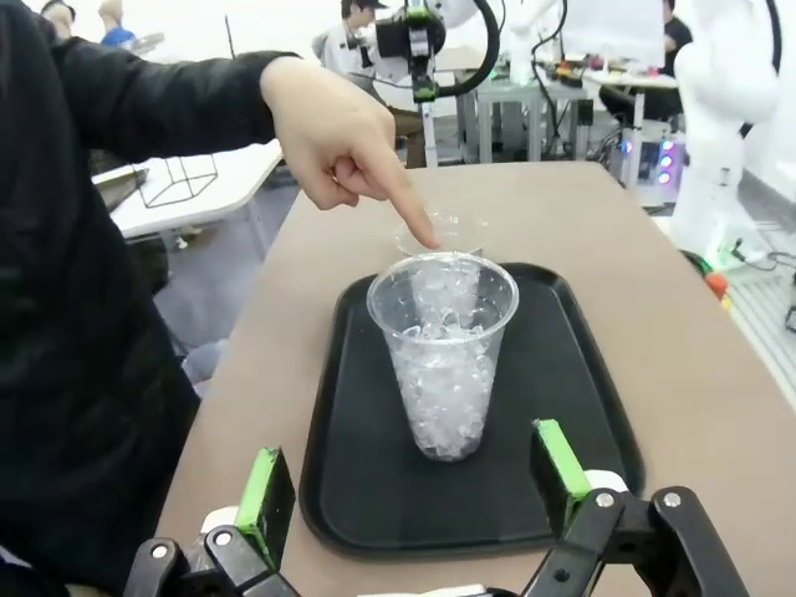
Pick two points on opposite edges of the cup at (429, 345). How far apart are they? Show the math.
Real size ≈ 12.5 cm
Edges: (409, 422), (455, 254)
Size in the image = sqrt((455 - 409)^2 + (422 - 254)^2) = 174 px
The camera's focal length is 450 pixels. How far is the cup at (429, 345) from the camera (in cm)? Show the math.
Depth = focal length * real size / size in the image = 450 * 12.5 / 174 = 32.3 cm
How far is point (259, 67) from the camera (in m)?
0.298
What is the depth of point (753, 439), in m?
0.319
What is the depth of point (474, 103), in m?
2.368
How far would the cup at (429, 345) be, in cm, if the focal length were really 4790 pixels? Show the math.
Depth = focal length * real size / size in the image = 4790 * 12.5 / 174 = 344.1 cm
